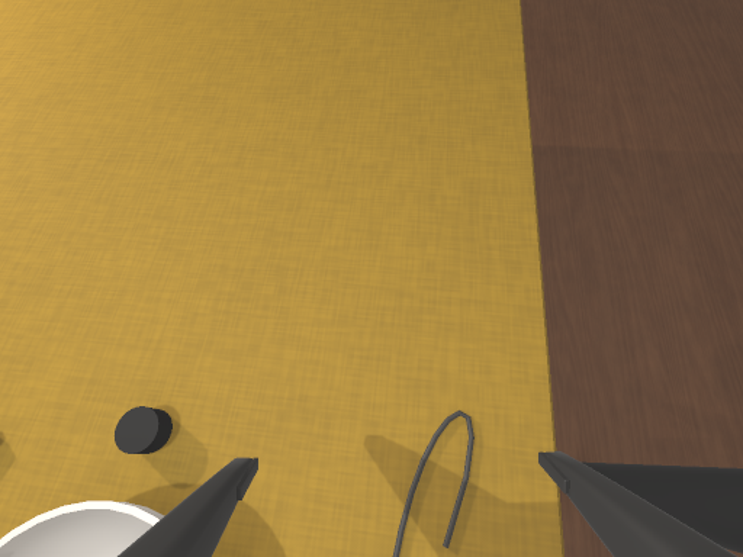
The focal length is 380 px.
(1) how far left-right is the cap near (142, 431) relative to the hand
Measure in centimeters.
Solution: left: 13.4 cm
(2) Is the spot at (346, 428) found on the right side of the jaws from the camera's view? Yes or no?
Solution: no
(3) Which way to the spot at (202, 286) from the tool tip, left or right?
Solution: left
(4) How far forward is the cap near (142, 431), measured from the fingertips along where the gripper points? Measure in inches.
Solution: about 2.8 in
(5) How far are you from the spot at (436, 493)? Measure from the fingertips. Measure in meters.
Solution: about 0.082 m
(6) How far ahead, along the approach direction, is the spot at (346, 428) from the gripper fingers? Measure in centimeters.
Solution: about 7.8 cm
